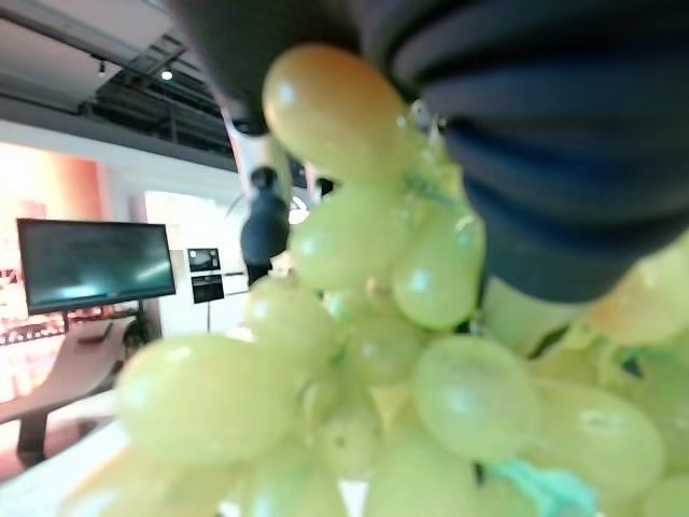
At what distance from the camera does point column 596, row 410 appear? 0.069 m
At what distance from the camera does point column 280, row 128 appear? 0.062 m
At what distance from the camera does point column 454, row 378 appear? 0.067 m
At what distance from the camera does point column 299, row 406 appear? 0.073 m
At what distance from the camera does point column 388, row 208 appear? 0.070 m
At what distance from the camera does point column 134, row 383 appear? 0.063 m
